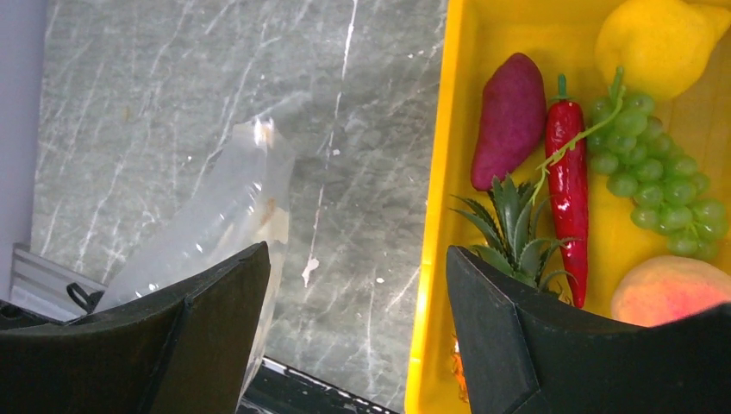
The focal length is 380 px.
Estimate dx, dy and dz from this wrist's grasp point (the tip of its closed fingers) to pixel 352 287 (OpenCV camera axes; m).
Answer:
(-0.016, 0.070, 0.253)

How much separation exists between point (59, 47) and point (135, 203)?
0.27 metres

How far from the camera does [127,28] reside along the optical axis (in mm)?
497

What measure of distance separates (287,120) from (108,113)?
11.59 inches

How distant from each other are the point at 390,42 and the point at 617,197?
25.1cm

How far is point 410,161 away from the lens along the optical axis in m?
0.37

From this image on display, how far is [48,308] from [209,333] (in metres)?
0.69

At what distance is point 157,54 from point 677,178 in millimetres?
571

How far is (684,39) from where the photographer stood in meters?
0.23

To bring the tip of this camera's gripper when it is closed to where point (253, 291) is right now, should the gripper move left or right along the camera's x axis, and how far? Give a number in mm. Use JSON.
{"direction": "left", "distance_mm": 35}

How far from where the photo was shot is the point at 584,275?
0.29 m

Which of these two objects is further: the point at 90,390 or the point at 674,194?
the point at 674,194

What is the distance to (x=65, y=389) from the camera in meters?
0.05

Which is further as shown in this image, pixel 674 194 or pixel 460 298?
pixel 674 194

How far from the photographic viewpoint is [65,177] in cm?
55.8

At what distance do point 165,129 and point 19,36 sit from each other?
11.83 inches

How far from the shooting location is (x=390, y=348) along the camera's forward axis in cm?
39.1

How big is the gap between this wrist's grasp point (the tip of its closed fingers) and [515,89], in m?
0.21

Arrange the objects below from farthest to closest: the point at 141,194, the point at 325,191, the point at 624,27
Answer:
the point at 141,194
the point at 325,191
the point at 624,27

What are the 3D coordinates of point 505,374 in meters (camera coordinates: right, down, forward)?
(0.030, 0.038, 0.083)

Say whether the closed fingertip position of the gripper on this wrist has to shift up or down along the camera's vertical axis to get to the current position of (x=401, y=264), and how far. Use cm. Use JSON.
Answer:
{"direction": "down", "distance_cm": 4.1}

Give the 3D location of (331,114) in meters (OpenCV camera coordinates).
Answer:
(-0.044, -0.097, 0.399)

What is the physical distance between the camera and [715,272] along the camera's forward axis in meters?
0.25

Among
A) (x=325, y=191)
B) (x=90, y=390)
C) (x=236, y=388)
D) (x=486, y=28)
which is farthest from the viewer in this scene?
(x=325, y=191)

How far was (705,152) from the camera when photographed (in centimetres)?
28.7

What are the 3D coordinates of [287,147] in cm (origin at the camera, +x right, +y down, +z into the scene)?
(-9.5, -6.4, 42.0)

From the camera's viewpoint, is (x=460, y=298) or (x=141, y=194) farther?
(x=141, y=194)
